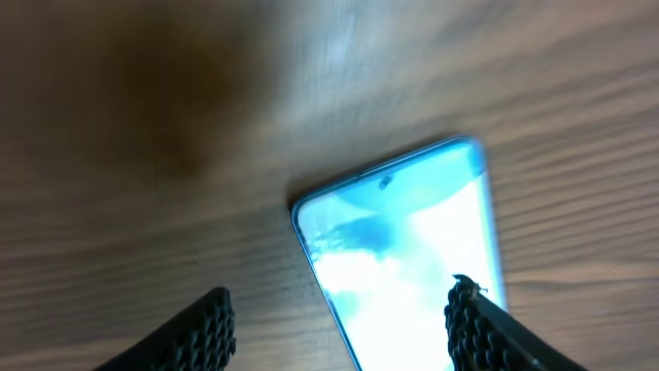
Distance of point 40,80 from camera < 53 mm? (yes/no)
no
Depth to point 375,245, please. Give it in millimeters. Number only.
133
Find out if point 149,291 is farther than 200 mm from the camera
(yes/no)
no
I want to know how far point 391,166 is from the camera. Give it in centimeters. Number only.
12.6
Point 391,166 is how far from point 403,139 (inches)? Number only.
0.5
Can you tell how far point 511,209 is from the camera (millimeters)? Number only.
148
